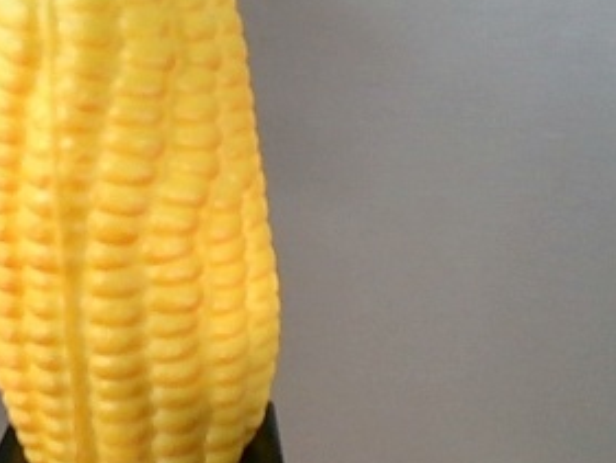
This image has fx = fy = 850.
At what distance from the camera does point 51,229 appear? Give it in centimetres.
11.5
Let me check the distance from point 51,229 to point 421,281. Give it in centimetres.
30.7
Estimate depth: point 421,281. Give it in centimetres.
40.8
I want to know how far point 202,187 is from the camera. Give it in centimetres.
11.9
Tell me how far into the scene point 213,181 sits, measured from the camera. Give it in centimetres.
12.0
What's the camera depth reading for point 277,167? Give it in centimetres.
39.1
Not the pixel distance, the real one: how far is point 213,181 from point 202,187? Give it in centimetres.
0.2
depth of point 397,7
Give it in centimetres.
36.5
